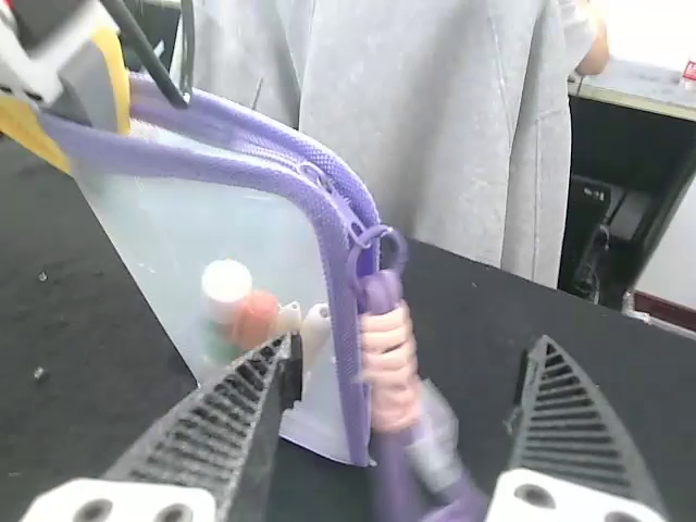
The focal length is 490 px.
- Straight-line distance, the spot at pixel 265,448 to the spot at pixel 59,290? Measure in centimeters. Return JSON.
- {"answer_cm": 33.7}
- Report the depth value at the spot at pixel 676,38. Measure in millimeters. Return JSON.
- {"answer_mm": 1571}
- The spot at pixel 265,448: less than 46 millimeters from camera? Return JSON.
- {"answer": false}
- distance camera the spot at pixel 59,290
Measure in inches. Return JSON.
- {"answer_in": 14.7}
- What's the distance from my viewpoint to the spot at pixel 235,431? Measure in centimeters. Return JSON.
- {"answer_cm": 9.4}
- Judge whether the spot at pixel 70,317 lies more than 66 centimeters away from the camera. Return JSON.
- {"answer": false}
